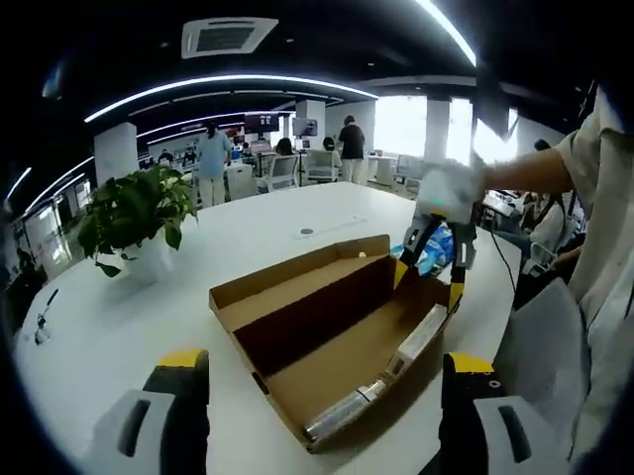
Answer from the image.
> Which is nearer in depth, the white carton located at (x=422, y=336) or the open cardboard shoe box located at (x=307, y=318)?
white carton
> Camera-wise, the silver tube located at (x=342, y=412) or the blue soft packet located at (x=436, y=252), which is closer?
silver tube
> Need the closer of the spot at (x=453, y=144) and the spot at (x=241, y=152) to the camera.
spot at (x=453, y=144)
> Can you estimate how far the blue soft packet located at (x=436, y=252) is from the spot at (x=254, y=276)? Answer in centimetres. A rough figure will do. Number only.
42
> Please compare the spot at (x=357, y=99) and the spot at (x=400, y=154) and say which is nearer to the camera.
spot at (x=400, y=154)
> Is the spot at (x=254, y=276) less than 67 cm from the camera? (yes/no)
Yes.
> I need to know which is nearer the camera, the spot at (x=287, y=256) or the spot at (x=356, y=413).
spot at (x=356, y=413)
